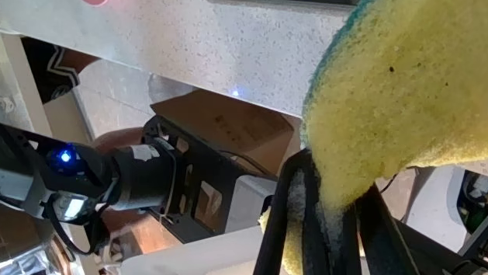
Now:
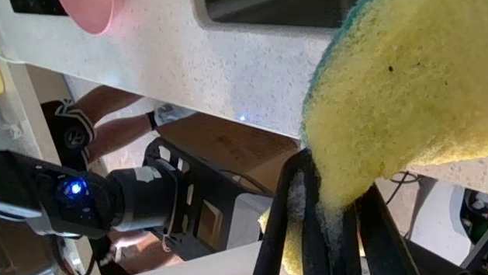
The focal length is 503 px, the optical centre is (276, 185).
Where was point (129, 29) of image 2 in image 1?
[130, 1]
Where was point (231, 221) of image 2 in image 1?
[230, 204]
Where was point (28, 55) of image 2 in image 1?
[22, 25]
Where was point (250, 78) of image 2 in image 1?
[257, 55]
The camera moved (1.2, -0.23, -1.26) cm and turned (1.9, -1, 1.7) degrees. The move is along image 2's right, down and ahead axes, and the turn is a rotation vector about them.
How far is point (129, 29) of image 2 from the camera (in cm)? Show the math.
In image 1: (130, 1)
Lens distortion: small
With the camera's turn undone = (130, 1) rotated by (-1.9, 1, -1.7) degrees = (136, 25)
Shift in x = 136 − 129 = 7 px, too small to triangulate
Depth by eye ≈ 64.1 cm
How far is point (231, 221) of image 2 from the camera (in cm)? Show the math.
In image 1: (230, 204)
Lens distortion: small
With the camera's turn undone = (230, 204) rotated by (-1.9, 1, -1.7) degrees = (240, 222)
Shift in x = 240 − 231 = 9 px, too small to triangulate
Depth by eye ≈ 63.4 cm
